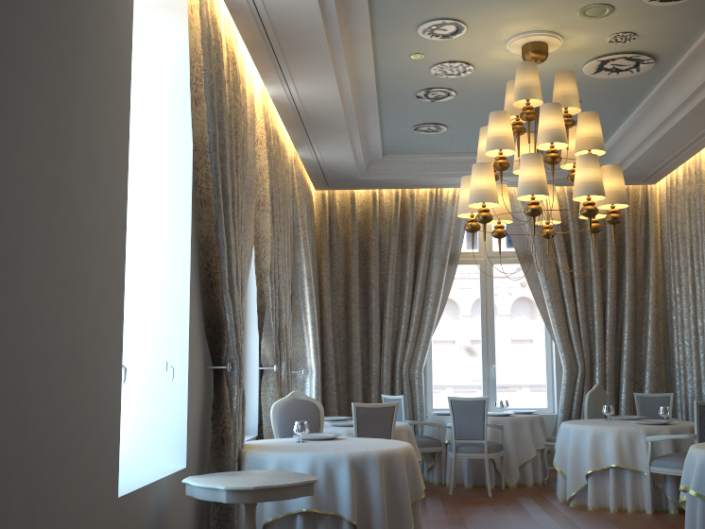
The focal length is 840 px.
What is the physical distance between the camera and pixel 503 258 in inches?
494

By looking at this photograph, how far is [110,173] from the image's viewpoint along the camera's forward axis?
14.0 feet

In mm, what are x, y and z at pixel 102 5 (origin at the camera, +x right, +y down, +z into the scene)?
(-1246, -1294, 4182)

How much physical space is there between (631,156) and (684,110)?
6.43ft

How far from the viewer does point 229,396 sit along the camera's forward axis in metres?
6.25

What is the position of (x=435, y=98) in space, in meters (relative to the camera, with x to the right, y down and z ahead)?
(0.89, -1.78, 8.99)

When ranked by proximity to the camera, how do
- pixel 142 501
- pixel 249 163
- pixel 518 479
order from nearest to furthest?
pixel 142 501
pixel 249 163
pixel 518 479

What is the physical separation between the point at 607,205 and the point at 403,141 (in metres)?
3.97

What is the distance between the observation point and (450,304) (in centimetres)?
1893

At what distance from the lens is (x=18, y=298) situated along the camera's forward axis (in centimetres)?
323

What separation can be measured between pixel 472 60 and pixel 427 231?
4.50 meters

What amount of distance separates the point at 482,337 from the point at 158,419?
742cm

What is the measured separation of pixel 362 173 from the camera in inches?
456

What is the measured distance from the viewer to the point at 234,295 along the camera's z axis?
627 cm

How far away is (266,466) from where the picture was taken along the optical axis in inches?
237

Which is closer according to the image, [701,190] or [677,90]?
[677,90]

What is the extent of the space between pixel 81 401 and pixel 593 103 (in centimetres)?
705

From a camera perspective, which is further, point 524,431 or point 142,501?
point 524,431

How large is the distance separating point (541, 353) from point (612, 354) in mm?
6951

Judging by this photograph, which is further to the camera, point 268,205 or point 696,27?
point 268,205

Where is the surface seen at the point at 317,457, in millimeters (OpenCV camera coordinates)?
(-250, 1367, 5945)

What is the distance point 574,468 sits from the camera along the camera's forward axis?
8720 millimetres

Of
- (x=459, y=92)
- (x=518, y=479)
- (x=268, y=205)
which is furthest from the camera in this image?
(x=518, y=479)
